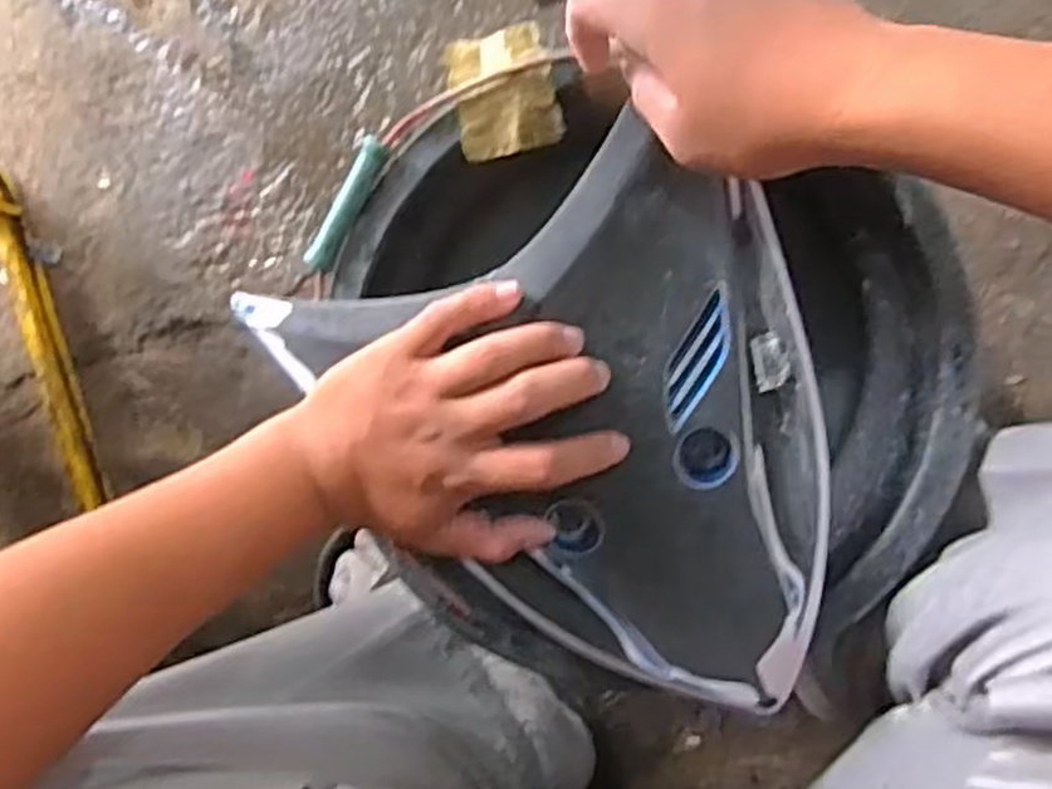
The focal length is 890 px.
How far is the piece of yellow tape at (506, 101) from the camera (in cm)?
45.7
